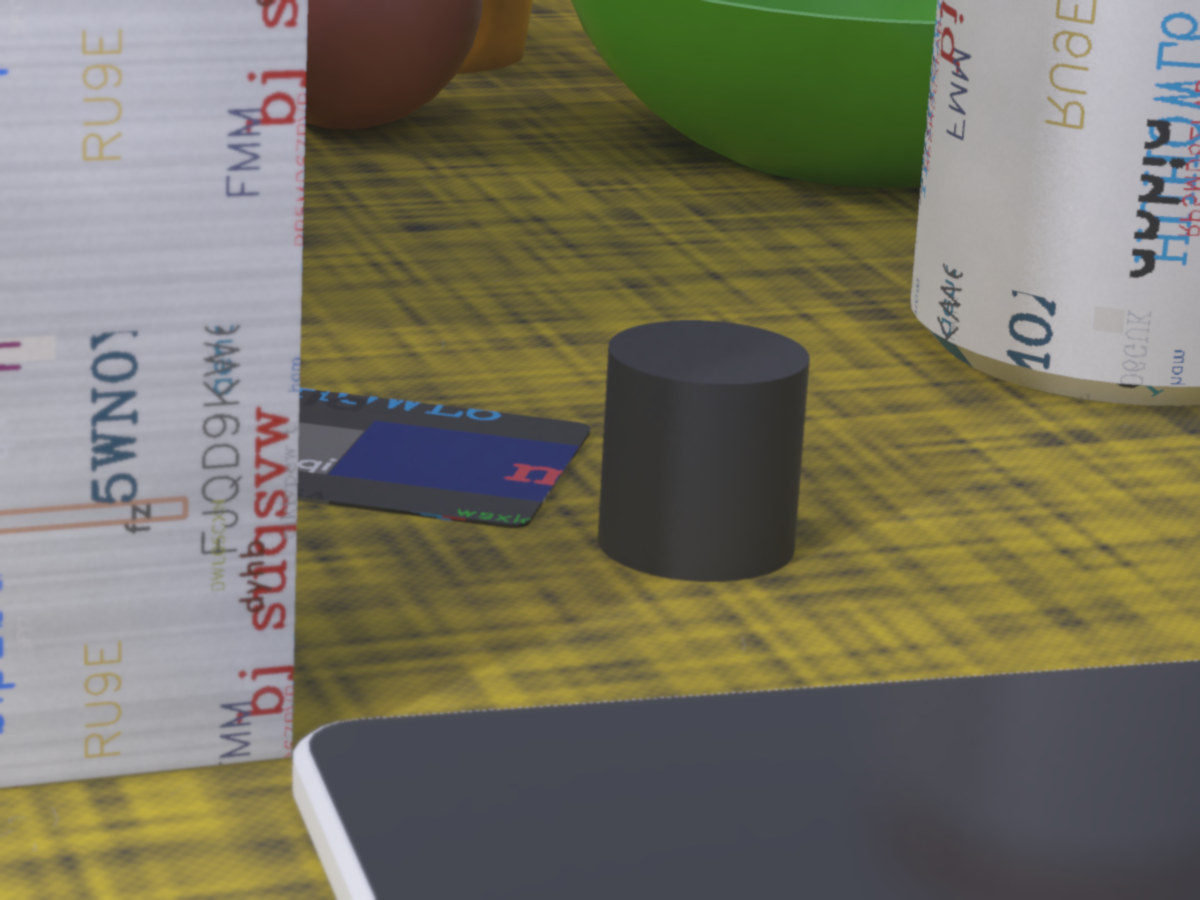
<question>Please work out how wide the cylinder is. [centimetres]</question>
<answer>3.2 centimeters.</answer>
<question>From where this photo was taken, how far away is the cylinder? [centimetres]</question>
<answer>51.2 centimeters.</answer>
